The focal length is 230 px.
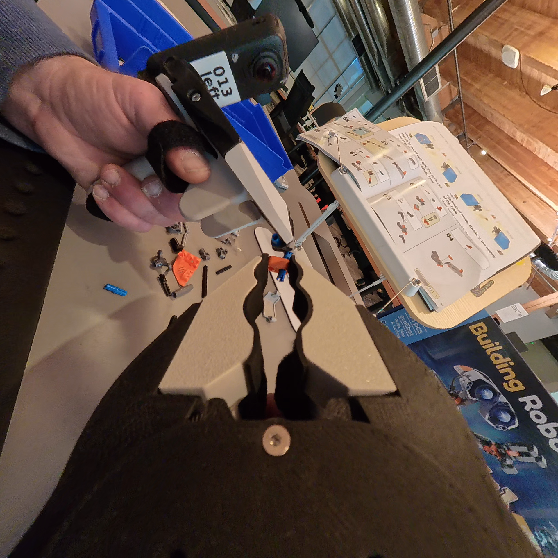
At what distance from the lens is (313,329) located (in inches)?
3.22

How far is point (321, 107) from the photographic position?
2.851 metres

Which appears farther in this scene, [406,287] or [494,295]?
[494,295]

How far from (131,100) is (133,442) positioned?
0.592ft

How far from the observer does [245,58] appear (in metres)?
0.181

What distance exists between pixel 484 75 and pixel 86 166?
6.682 meters

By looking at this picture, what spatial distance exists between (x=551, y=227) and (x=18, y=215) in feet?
22.779

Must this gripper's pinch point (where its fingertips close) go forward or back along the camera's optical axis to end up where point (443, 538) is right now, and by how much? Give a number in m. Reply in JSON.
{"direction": "back", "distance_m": 0.115}

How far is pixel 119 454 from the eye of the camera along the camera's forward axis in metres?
0.050

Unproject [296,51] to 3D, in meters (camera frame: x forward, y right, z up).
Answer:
(4.526, 0.334, 4.391)

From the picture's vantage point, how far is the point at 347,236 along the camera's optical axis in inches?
83.62

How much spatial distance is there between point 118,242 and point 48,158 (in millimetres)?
81

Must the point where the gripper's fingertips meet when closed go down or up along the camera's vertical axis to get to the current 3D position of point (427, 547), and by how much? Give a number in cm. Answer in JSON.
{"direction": "down", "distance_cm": 5.7}

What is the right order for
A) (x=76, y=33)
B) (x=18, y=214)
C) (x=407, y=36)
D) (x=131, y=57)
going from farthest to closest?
(x=407, y=36) → (x=76, y=33) → (x=131, y=57) → (x=18, y=214)

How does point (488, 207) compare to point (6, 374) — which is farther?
point (488, 207)

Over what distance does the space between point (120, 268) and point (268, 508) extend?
0.228 meters

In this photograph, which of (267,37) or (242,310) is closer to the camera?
(242,310)

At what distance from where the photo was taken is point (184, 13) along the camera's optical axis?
3.486 ft

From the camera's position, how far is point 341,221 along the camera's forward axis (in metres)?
2.325

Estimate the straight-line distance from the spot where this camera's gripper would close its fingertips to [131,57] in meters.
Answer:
0.303

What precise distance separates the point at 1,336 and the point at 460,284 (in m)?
0.449

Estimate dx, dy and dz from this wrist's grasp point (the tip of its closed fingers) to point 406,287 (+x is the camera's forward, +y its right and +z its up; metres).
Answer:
(0.161, 0.171, -0.026)

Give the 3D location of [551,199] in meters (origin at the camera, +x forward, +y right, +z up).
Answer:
(4.175, 4.864, 1.423)

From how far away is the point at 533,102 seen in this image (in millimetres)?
3691

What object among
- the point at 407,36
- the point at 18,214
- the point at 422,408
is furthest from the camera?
the point at 407,36

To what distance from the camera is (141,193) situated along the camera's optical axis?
0.558ft

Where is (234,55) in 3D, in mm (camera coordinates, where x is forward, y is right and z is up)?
(178, -34, 170)
